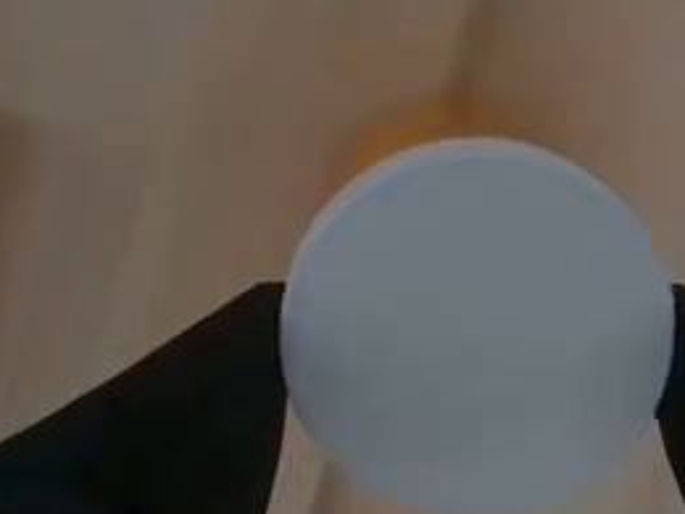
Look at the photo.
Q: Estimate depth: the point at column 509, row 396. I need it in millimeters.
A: Around 98 millimeters.
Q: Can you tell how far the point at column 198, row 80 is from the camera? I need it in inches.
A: Approximately 6.1 inches.
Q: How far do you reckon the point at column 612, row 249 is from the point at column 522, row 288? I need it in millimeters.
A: About 11 millimeters.
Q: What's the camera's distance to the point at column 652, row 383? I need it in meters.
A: I'd estimate 0.096 meters.
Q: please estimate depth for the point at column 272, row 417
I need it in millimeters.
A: Roughly 98 millimeters.
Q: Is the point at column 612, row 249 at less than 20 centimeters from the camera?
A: yes
